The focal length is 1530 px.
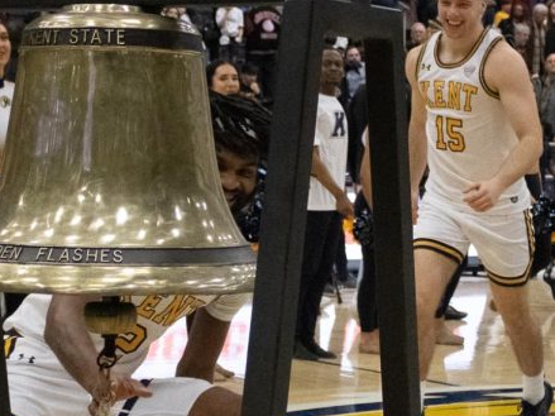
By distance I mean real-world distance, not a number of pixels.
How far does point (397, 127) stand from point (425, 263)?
11.5ft

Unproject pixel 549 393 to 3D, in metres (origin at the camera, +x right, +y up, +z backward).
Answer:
(1.23, -0.84, -6.87)

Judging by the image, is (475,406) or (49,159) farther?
(475,406)

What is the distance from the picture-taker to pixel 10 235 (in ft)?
8.69

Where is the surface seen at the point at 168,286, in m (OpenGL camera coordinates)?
(-0.17, -0.13, -2.44)

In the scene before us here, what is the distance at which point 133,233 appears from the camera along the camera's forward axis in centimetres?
260

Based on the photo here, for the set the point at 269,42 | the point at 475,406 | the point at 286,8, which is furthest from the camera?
the point at 269,42

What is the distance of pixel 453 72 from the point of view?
6.49 m

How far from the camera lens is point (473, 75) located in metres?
6.43

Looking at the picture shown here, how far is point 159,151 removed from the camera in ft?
9.04

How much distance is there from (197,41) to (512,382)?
20.2 ft

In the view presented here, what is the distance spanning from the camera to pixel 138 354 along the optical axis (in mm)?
3759

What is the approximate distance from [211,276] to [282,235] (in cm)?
14

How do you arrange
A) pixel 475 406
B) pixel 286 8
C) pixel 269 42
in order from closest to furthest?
pixel 286 8 < pixel 475 406 < pixel 269 42

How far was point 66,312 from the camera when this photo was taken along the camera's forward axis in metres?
3.31

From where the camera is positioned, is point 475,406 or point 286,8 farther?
point 475,406

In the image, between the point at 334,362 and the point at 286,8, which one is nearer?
the point at 286,8

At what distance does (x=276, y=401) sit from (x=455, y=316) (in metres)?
8.99

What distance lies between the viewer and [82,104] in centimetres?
277

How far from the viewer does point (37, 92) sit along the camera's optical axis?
2.82 meters

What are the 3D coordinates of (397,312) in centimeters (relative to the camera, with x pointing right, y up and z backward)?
(24, -21, -304)

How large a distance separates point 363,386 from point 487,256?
2056 millimetres

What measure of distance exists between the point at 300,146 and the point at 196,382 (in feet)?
4.00
